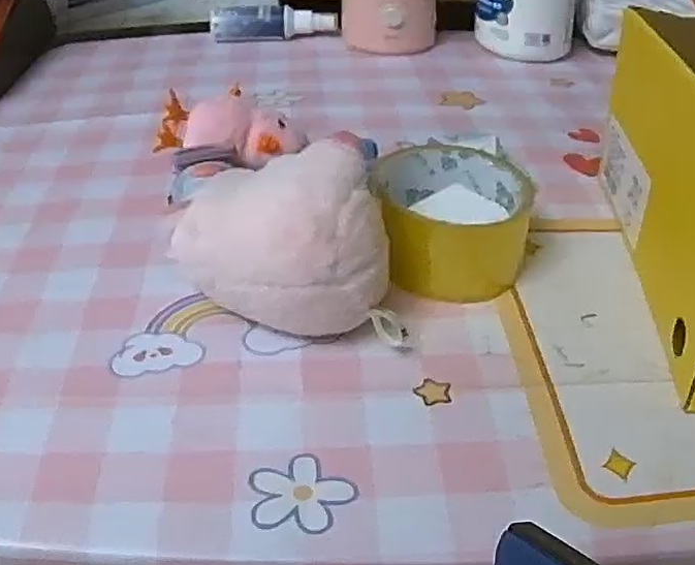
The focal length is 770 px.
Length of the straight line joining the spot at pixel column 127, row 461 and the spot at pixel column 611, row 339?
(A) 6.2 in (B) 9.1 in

(B) 9.1 in

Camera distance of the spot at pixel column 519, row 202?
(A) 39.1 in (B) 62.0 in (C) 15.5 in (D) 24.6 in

(C) 15.5 in

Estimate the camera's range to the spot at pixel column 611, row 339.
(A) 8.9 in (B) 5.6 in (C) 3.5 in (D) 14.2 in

(D) 14.2 in

